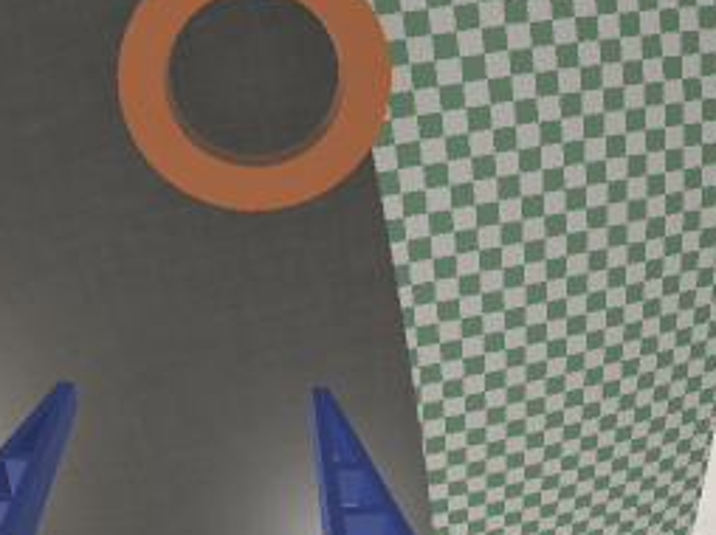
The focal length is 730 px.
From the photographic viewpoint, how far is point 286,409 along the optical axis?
38.3 centimetres

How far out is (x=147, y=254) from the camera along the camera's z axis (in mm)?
339

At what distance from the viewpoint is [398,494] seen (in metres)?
0.417

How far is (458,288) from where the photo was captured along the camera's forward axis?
37.0 cm

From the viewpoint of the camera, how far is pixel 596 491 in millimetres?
442

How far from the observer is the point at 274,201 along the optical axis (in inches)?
12.32

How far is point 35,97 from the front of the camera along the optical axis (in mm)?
301

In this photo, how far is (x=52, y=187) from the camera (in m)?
0.319

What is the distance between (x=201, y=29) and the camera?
11.91 inches
